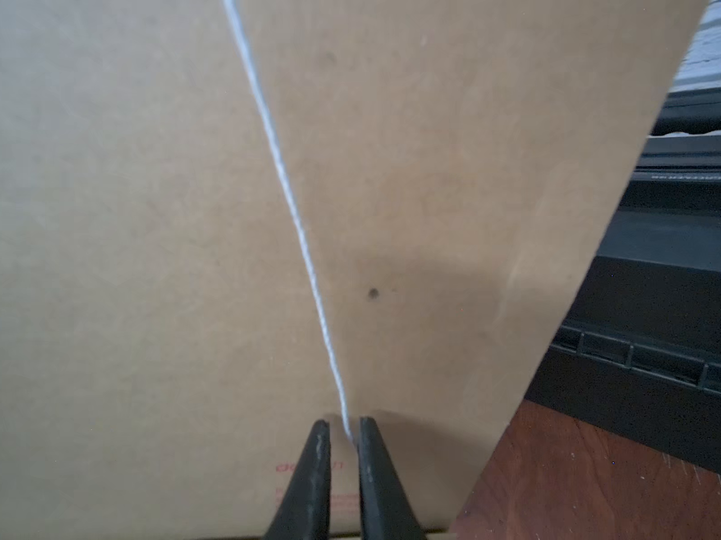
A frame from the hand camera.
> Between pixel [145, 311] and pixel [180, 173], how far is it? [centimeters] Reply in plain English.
The direct distance between pixel [180, 173] and pixel [145, 311] works out to 3 cm.
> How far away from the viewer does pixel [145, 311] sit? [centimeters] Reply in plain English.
The camera is separated from pixel [145, 311] by 7 cm.
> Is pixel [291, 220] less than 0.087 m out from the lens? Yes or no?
yes
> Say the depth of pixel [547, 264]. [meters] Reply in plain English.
Relative to the camera, pixel [547, 264] sits at a depth of 0.08 m.
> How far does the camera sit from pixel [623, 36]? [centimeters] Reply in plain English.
In this image, the depth of pixel [623, 36] is roughly 6 cm.
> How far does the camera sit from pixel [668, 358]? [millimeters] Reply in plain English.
The z-distance from the camera to pixel [668, 358] is 197 mm.
